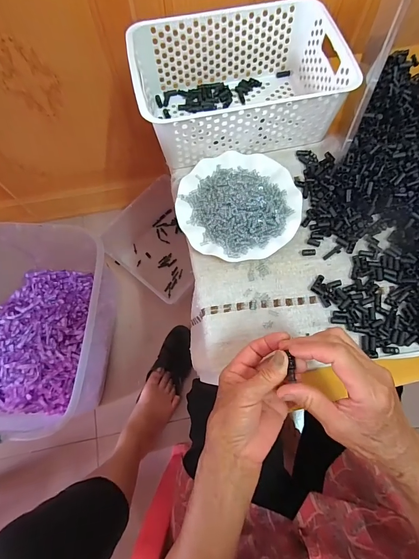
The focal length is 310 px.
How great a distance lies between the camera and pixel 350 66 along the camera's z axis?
1.416ft

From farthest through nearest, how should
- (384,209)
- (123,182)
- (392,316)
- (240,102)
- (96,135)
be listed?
(123,182)
(96,135)
(240,102)
(384,209)
(392,316)

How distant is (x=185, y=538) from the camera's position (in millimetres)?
299

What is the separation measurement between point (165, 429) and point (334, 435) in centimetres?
59.4

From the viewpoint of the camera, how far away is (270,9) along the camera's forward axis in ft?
1.58

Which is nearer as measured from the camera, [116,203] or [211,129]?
[211,129]

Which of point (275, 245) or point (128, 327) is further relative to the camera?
point (128, 327)

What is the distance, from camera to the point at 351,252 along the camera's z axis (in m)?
0.45

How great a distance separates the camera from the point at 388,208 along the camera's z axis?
45.4 cm

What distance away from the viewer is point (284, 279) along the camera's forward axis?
445 mm

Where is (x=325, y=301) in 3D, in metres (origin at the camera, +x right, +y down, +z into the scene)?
(0.161, 0.031, 0.427)

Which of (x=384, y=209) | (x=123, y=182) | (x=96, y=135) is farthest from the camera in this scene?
(x=123, y=182)

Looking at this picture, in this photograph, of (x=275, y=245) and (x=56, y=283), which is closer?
(x=275, y=245)

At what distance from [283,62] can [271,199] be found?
0.30 m

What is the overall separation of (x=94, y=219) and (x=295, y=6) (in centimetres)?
81.2

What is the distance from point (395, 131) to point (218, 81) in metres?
0.31

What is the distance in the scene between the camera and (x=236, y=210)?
0.44 metres

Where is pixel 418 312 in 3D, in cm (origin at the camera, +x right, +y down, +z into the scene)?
(28.0, 4.4, 41.0)

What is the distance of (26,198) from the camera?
909 mm

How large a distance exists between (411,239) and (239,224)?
25.0cm

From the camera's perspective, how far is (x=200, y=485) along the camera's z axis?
11.90 inches

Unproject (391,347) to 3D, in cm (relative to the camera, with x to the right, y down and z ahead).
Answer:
(23.9, 8.9, 40.4)

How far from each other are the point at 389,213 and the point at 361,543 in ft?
1.39
